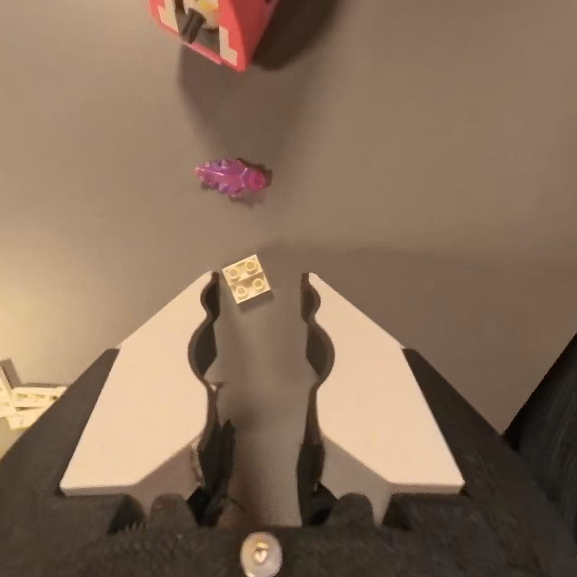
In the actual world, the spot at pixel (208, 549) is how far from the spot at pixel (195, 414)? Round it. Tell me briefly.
Between the spot at pixel (208, 549) and the spot at pixel (195, 414), the distance is 1 inch.
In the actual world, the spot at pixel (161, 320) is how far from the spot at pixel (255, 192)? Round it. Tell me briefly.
Between the spot at pixel (161, 320) and the spot at pixel (255, 192), the distance is 3 inches.
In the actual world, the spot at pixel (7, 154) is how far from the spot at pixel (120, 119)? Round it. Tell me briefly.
Between the spot at pixel (7, 154) and the spot at pixel (120, 119), the distance is 2 inches.
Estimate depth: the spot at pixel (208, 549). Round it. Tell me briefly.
Relative to the camera, the spot at pixel (208, 549) sits at a depth of 2 inches.
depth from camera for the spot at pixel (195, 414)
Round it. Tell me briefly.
The spot at pixel (195, 414) is at a depth of 3 inches.
